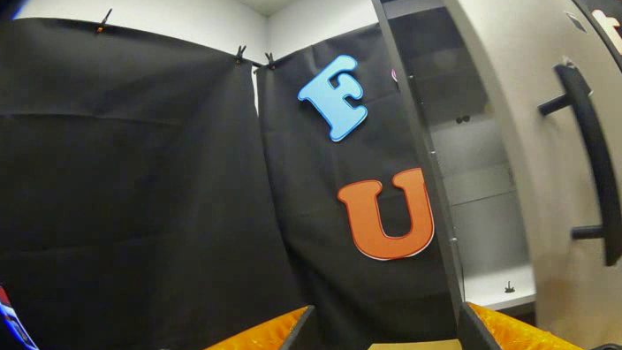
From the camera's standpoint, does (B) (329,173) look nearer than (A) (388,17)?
No

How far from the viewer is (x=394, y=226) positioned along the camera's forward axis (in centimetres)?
82.8

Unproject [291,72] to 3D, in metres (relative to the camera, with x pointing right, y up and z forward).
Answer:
(-0.113, 0.517, 1.198)

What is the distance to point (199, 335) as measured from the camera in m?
0.683

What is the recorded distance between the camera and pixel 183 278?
0.740m

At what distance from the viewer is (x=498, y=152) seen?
0.540m

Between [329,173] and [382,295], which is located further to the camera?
[329,173]

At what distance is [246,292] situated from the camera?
0.842 m

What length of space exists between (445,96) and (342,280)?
2.417 feet

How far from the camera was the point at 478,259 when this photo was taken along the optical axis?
1.776 feet

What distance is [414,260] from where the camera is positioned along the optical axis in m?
0.776

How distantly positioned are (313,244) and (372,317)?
1.182 ft

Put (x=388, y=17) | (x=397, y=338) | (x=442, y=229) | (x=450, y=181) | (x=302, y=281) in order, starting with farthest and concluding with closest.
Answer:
(x=302, y=281) > (x=397, y=338) > (x=450, y=181) > (x=388, y=17) > (x=442, y=229)

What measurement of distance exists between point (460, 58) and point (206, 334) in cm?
114.1

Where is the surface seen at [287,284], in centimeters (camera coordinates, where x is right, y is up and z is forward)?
(-10.3, -43.4, 94.4)

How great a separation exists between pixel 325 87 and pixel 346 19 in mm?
776

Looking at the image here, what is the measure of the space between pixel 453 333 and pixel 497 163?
639 mm

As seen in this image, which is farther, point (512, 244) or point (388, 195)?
point (388, 195)

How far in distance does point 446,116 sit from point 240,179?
71.6 centimetres

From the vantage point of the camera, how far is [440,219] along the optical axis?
0.360m

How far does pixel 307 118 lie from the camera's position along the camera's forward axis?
1.092 m

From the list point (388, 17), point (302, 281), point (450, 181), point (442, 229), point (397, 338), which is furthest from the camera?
point (302, 281)

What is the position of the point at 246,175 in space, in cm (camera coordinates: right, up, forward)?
(-23.7, 0.0, 102.1)
